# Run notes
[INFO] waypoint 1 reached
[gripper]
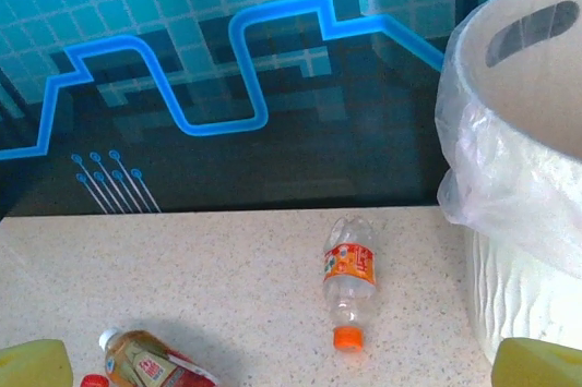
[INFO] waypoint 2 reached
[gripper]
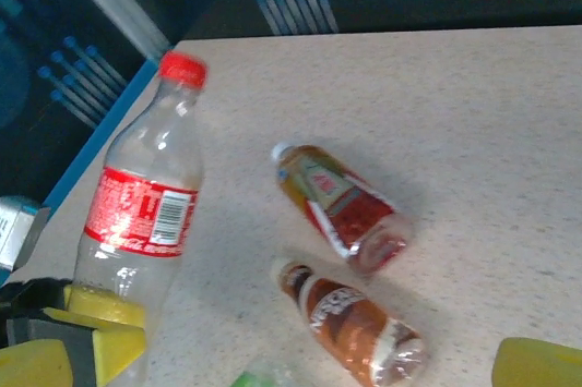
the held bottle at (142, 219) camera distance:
0.259 metres
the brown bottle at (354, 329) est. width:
0.053 metres
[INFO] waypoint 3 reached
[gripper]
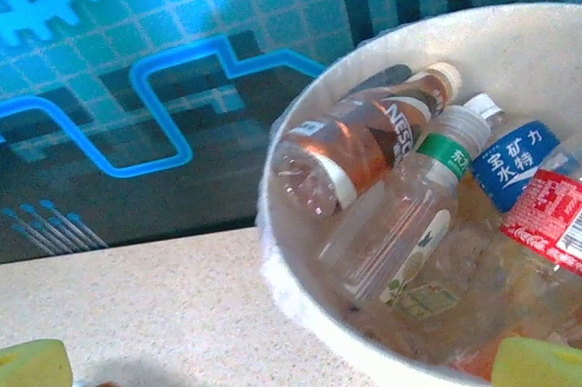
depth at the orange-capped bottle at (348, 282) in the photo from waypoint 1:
0.465 metres
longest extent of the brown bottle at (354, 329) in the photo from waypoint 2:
0.148 metres
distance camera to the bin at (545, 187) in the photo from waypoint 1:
0.202 metres
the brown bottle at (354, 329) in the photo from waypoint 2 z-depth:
0.323 metres
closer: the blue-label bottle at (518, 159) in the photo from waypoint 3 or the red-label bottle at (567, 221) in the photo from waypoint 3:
the red-label bottle
